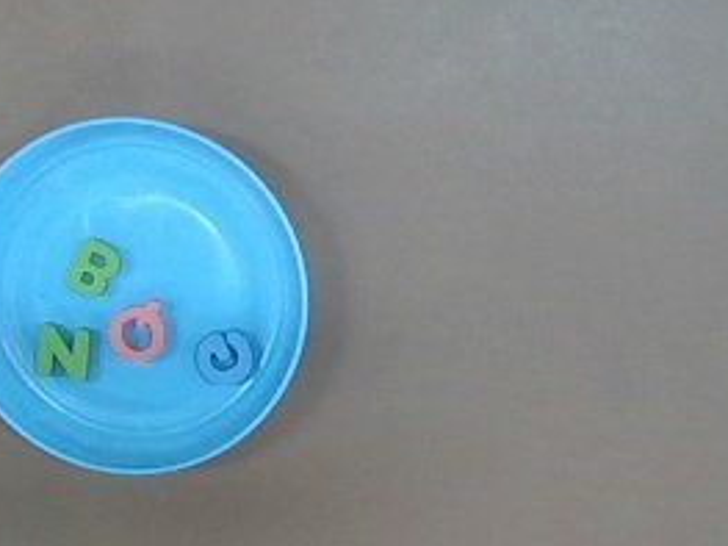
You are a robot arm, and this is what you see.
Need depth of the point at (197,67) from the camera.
~60.4 cm

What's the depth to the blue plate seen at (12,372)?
~60.7 cm

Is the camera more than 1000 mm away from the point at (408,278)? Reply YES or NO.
NO

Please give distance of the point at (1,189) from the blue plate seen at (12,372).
~10.3 cm

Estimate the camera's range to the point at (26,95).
~60.6 cm

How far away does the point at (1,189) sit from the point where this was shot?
~59.0 cm

